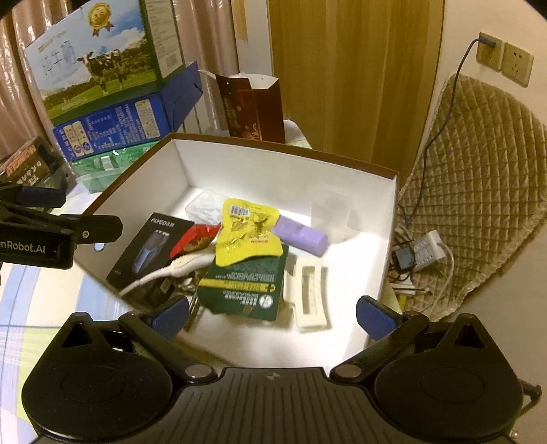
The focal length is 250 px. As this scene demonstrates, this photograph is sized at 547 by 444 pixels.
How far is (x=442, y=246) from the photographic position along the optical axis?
0.531 m

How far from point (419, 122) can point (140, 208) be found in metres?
0.845

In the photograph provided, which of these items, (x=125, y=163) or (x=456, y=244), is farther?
(x=456, y=244)

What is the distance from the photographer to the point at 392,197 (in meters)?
0.260

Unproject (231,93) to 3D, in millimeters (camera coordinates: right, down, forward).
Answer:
(-75, -265, 414)

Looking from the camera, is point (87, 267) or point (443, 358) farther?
point (87, 267)

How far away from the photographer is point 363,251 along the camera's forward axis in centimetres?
33.8

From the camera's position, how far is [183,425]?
37 mm

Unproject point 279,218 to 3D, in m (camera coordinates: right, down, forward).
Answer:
(0.011, -0.025, 0.366)

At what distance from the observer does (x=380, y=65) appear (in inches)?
20.58

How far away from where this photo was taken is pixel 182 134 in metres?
0.361

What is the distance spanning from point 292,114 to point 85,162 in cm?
51.1

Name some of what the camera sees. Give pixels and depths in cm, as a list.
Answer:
- quilted chair cover (479,191): 47.8 cm
- yellow pouch (249,235): 32.3 cm
- power strip (424,252): 59.5 cm
- white clip (309,301): 27.5 cm
- black FLYCO shaver box (150,249): 31.3 cm
- purple tube (301,235): 33.4 cm

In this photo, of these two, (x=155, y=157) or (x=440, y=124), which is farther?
(x=440, y=124)

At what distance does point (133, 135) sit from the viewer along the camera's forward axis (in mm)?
389

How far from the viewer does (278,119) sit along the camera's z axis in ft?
1.545

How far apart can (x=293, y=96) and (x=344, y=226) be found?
40.5 cm

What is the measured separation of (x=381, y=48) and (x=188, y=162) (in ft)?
1.856
